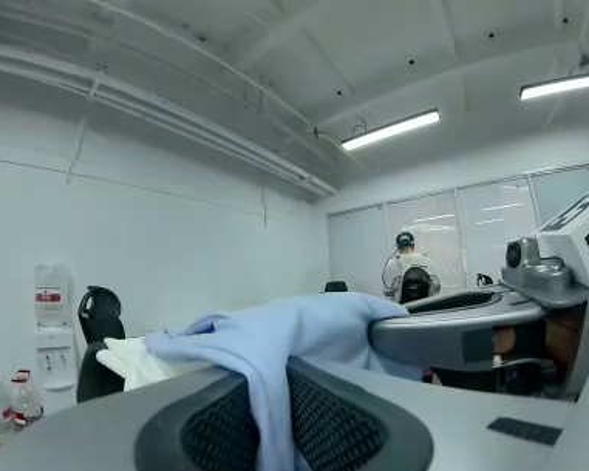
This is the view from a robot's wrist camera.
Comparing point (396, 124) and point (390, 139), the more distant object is point (390, 139).
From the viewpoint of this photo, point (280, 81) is 9 ft away.
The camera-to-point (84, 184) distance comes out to 5 ft.
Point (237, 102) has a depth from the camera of 9 ft.
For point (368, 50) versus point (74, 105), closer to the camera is point (74, 105).
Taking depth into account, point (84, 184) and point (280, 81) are 8 ft apart.
